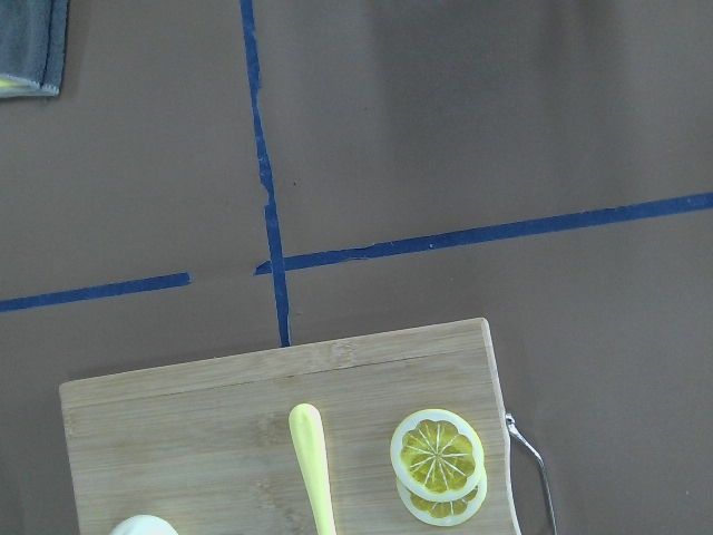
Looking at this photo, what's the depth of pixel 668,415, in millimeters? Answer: 324 millimeters
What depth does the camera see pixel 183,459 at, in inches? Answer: 14.9 inches
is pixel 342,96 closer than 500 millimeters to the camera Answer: Yes
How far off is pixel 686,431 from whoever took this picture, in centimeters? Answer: 32.2 centimeters
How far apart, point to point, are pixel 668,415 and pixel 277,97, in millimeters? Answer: 341 millimeters
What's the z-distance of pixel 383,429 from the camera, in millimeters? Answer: 346 millimeters
